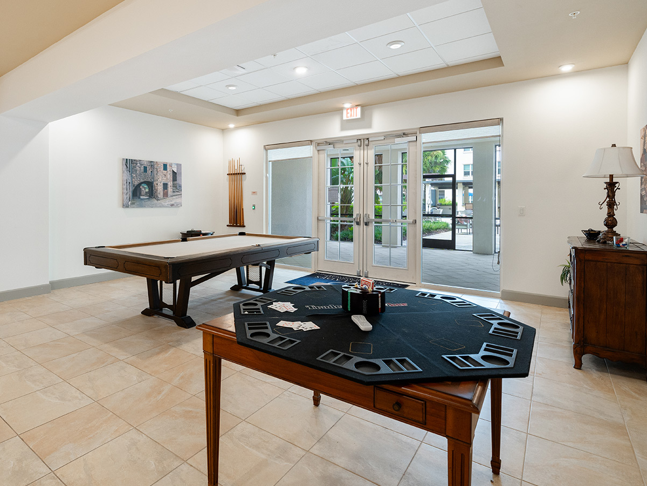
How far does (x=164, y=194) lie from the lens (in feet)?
21.4

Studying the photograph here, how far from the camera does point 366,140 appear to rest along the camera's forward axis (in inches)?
228

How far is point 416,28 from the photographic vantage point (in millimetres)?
3530

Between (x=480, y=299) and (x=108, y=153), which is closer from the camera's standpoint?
(x=480, y=299)

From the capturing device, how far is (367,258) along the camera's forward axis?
592 centimetres

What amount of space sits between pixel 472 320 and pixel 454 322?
0.29ft

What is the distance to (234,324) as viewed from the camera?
58.2 inches

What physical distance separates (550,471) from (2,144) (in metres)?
6.29

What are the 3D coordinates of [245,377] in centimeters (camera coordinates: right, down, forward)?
(-57, 97, 265)

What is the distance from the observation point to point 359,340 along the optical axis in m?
1.30

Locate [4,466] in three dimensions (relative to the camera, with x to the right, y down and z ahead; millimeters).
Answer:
(-1490, 1045, 1731)

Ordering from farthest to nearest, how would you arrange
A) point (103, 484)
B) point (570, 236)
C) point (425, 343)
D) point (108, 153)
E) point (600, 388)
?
point (108, 153)
point (570, 236)
point (600, 388)
point (103, 484)
point (425, 343)

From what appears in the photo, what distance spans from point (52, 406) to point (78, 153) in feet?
14.4

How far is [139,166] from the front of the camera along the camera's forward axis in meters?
6.13

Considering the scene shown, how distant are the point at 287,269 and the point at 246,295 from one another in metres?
1.97

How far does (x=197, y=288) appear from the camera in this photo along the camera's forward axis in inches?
212

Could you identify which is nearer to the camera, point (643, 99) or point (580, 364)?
point (580, 364)

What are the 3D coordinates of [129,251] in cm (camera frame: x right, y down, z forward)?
(-196, 8, 372)

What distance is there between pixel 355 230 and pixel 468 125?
7.48ft

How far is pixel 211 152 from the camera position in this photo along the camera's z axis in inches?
288

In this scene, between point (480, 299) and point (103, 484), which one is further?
point (480, 299)

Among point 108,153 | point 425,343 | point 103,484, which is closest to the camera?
point 425,343

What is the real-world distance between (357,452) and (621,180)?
4.27 meters
